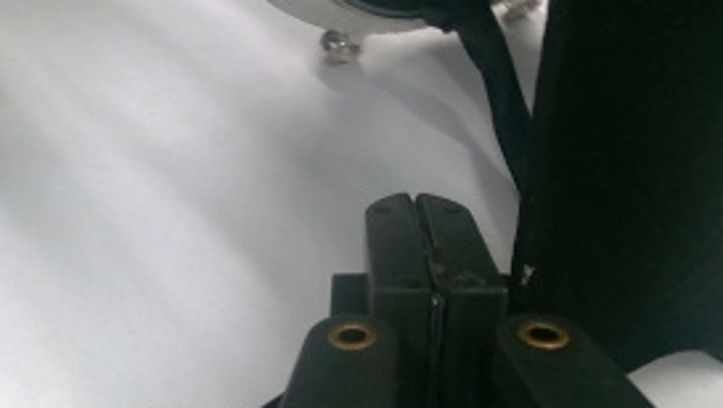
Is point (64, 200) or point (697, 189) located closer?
point (697, 189)

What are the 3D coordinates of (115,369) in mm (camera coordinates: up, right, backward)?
(-34, -51, -118)

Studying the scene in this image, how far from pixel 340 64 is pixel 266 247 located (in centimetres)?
6.3

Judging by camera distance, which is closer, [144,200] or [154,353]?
[154,353]

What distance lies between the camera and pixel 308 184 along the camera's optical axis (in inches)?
5.67

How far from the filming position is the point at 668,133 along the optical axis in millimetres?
86

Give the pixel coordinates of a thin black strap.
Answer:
(499, 75)

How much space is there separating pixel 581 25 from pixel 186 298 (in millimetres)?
96

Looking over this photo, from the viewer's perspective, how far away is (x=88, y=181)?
0.475ft

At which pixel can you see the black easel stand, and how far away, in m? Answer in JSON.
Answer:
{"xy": [679, 115], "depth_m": 0.085}

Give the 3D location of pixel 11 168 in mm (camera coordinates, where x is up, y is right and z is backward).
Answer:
(9, -90, -147)

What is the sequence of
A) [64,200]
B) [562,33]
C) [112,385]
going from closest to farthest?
1. [562,33]
2. [112,385]
3. [64,200]

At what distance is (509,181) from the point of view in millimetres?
145

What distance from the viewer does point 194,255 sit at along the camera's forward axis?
0.437ft

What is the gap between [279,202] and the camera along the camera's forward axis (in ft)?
0.46

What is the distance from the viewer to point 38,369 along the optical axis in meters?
0.12

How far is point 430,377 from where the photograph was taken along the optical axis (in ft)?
0.25

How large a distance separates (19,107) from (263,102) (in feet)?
0.22

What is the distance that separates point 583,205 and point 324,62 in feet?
0.34
